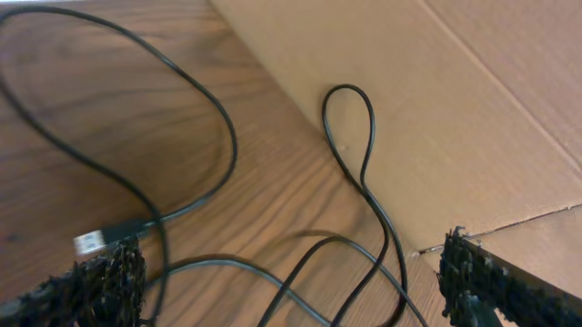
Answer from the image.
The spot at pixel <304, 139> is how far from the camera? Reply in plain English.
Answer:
Looking through the camera, the spot at pixel <304, 139> is about 0.328 m away.
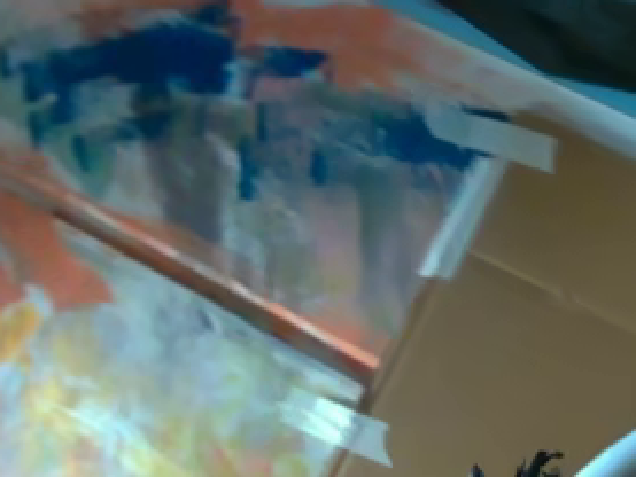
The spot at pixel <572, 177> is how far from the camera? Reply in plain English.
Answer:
Looking through the camera, the spot at pixel <572, 177> is about 0.973 m away.
